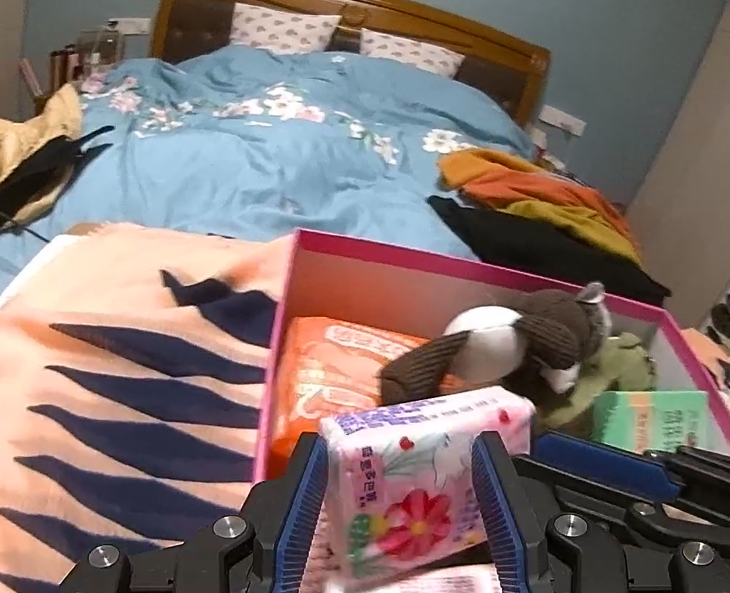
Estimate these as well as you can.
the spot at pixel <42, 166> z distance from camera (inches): 18.8
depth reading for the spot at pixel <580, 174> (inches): 82.1
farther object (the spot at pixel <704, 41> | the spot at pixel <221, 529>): spot at pixel <704, 41>
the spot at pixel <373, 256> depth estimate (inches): 10.3
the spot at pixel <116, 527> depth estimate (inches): 7.2
